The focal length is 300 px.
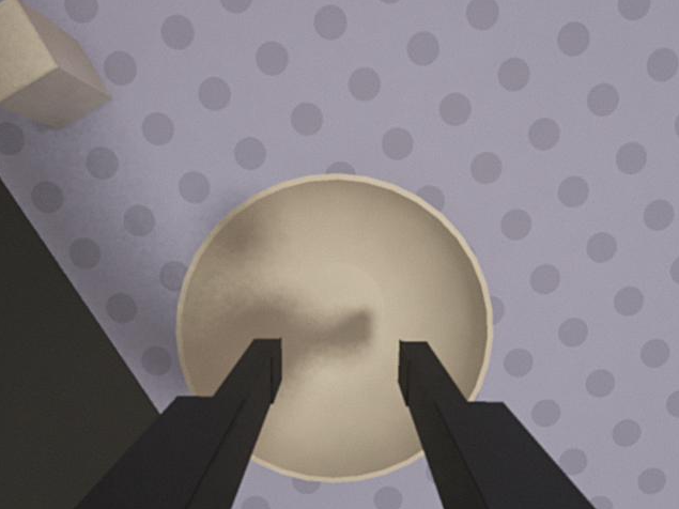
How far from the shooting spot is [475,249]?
218 mm

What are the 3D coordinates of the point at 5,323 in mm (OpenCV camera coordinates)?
(-932, 193, 849)

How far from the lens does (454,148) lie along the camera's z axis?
212mm

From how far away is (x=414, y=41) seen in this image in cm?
20.5

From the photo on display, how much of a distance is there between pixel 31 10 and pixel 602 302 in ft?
1.334

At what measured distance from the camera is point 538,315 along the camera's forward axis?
0.223 metres

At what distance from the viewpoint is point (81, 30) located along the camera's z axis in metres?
0.202

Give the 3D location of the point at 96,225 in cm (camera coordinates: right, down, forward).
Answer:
(-17.1, -2.1, 21.4)

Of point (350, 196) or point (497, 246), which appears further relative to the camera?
point (497, 246)

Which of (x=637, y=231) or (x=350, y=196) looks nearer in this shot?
(x=350, y=196)

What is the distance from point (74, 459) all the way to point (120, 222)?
3.625 ft

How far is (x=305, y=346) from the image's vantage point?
0.219 metres

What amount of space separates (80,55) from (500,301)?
1.079 feet

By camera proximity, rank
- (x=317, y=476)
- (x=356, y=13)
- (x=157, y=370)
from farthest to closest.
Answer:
(x=157, y=370) > (x=356, y=13) > (x=317, y=476)

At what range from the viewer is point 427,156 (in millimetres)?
212

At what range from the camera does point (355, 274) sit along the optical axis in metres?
0.215

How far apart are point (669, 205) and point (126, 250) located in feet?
1.273
